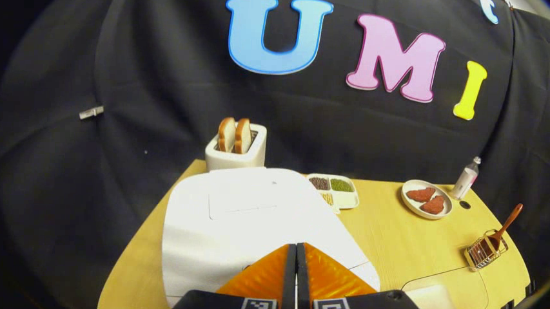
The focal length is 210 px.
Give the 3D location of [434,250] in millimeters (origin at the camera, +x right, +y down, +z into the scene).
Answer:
(396, 285, 348)

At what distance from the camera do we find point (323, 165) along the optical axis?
0.716m

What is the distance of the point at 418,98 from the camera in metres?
0.555

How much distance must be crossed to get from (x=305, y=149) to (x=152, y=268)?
0.596 m

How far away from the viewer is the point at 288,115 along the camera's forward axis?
635 millimetres

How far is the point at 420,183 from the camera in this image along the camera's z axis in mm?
617

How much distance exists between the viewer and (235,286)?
0.290 feet

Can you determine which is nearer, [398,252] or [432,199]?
[398,252]

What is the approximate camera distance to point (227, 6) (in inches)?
18.12

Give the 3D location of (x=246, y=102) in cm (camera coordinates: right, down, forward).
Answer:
(-9.0, -18.5, 62.0)

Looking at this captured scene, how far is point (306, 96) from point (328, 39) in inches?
8.49

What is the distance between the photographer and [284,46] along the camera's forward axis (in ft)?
1.740

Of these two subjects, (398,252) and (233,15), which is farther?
(233,15)

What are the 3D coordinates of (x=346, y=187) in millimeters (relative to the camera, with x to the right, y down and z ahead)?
(222, 117, 607)

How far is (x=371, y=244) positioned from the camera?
1.342ft

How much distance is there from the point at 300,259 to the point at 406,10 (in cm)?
78.3

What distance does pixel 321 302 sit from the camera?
6.6 cm

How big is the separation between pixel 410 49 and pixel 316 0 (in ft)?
1.142

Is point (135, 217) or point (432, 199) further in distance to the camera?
point (135, 217)

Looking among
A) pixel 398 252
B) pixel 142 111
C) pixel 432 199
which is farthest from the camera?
pixel 142 111

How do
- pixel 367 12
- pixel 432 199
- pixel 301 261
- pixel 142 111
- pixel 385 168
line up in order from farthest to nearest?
pixel 385 168, pixel 142 111, pixel 432 199, pixel 367 12, pixel 301 261

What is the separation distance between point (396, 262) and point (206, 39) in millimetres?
860

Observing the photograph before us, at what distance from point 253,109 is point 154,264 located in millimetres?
556
